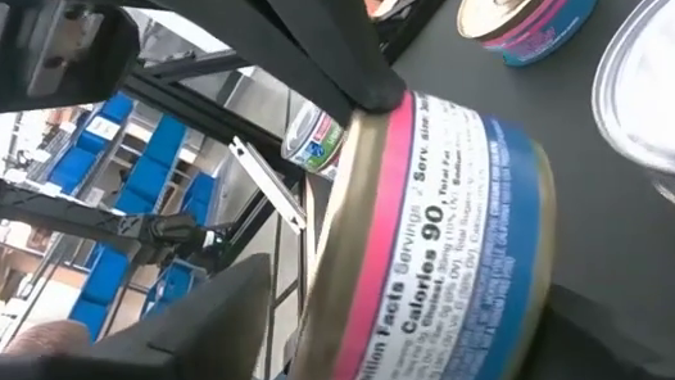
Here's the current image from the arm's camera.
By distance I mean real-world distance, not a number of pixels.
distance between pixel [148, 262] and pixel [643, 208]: 66 centimeters
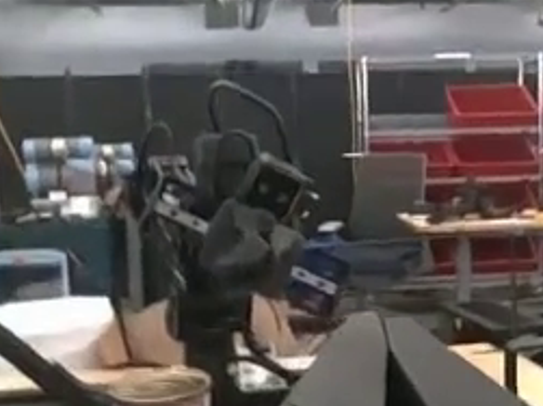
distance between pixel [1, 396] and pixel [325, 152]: 370 centimeters
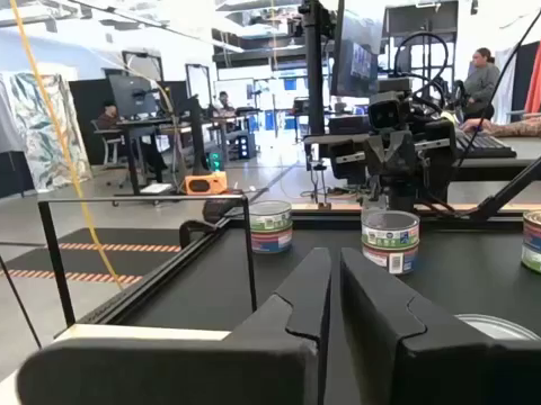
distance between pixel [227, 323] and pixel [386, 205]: 44 centimeters
